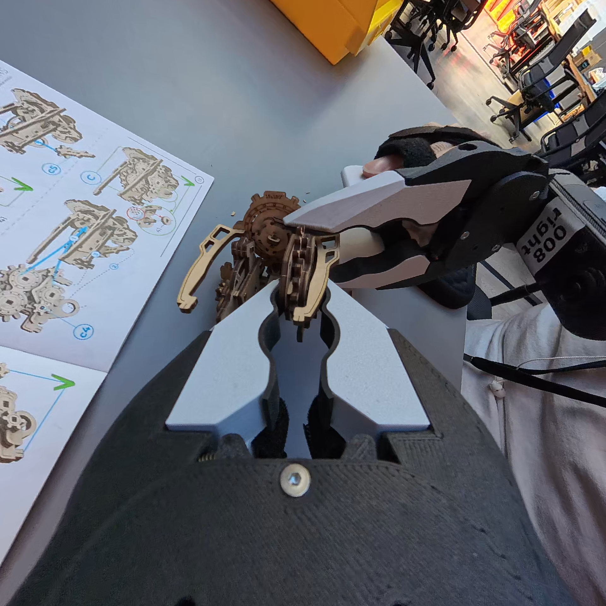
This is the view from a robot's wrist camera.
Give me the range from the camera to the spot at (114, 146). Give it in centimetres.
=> 17.0 cm.
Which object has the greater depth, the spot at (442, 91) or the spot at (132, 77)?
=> The spot at (442, 91).
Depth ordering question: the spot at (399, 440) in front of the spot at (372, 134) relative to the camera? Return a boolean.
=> True
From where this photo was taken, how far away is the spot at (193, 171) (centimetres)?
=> 19.2 cm.
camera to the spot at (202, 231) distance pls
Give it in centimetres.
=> 18.1 cm.
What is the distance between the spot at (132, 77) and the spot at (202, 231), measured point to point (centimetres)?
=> 13.4 cm.
